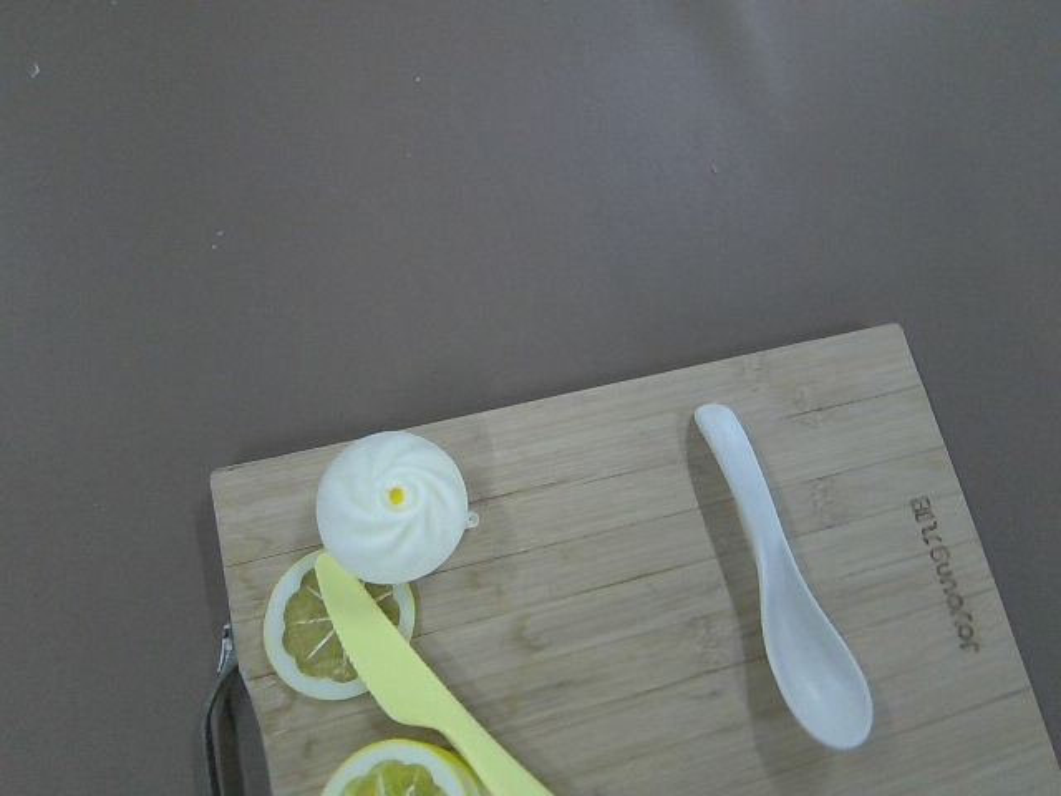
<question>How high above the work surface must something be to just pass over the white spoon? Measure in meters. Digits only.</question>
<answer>0.040</answer>
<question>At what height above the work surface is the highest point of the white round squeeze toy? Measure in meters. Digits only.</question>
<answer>0.059</answer>
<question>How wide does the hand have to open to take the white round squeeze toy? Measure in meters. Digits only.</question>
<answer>0.048</answer>
